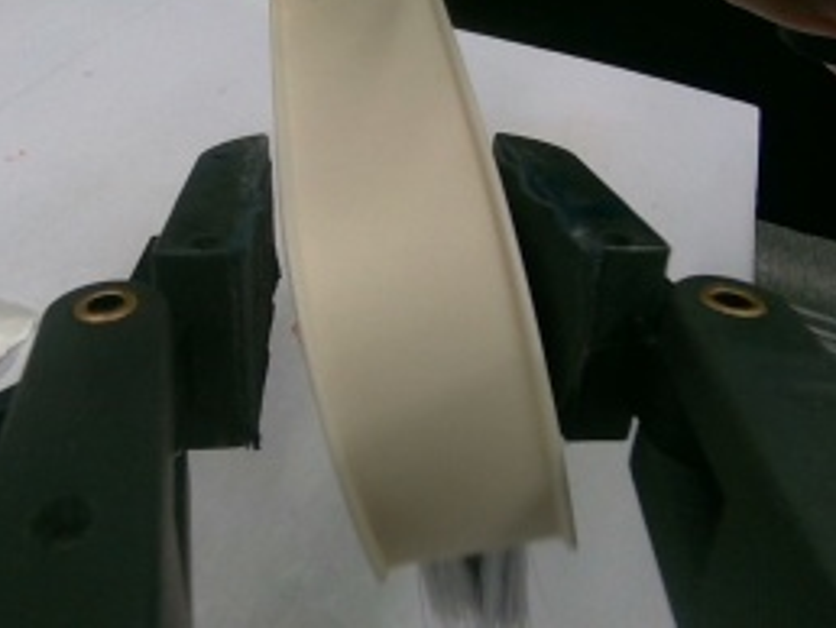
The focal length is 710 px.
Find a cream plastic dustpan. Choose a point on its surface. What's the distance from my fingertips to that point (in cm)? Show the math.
Where the fingertips would meet: pixel (375, 209), depth: about 10.8 cm
Cream plastic dustpan: pixel (403, 254), depth: about 7.8 cm
Ahead = object depth - fingertip depth = 7.8 - 10.8 = -3.0 cm
Right of the fingertips: about 0.2 cm
Down from the fingertips: about 0.6 cm
Total distance = sqrt(ahead^2 + right^2 + down^2) = sqrt((-3.0)^2 + 0.2^2 + 0.6^2) = 3.1 cm
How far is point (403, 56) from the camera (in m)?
0.09
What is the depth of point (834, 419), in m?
0.06
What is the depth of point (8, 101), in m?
0.34
